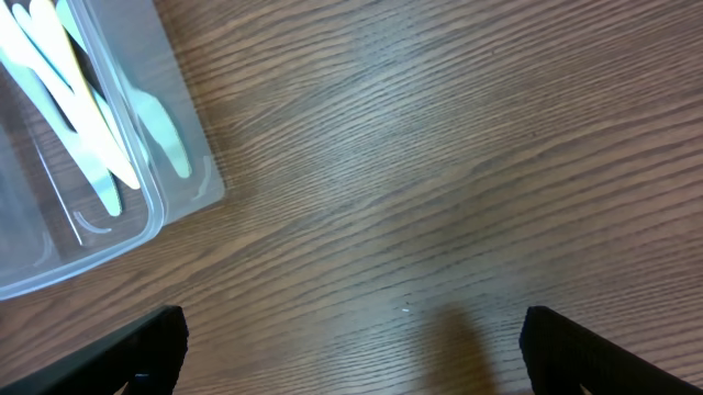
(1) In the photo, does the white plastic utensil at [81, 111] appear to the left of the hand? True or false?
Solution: true
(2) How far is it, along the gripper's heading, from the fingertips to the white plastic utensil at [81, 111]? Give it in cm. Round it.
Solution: approximately 23 cm
